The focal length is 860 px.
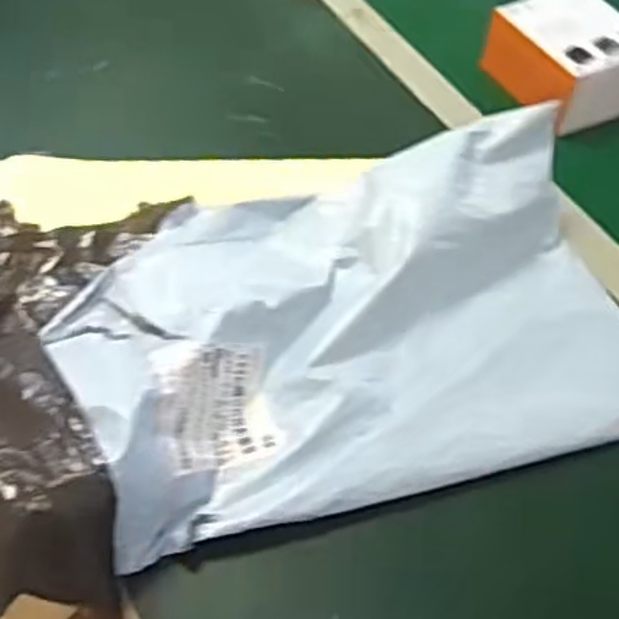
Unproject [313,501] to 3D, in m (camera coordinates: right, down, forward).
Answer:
(0.001, 0.109, 0.495)

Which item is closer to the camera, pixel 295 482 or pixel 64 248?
pixel 295 482

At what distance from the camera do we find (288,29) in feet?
2.638

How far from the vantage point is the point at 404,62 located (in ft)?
2.581

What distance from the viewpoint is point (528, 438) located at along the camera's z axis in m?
0.535

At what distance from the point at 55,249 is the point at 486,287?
0.303 meters

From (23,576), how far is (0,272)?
0.789 feet

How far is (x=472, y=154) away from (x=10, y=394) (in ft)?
1.134

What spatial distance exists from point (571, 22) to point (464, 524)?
42.8cm

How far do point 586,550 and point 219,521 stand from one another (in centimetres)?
24.2

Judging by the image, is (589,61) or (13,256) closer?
(13,256)

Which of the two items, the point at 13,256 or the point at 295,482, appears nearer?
the point at 295,482

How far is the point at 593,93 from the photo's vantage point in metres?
0.730

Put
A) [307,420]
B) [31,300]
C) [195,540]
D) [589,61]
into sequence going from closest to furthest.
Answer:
[195,540] → [307,420] → [31,300] → [589,61]

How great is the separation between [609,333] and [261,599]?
0.304 m

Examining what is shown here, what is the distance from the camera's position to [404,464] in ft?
1.693

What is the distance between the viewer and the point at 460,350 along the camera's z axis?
56.6cm

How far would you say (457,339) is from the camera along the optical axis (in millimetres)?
570

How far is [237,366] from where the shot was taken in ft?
1.690

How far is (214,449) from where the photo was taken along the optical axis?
50.0 centimetres

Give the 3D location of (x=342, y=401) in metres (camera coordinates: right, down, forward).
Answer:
(0.019, 0.056, 0.526)

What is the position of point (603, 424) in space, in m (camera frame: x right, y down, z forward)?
(0.180, 0.070, 0.549)

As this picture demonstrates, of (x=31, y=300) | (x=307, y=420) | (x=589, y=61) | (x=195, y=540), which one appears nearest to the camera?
(x=195, y=540)
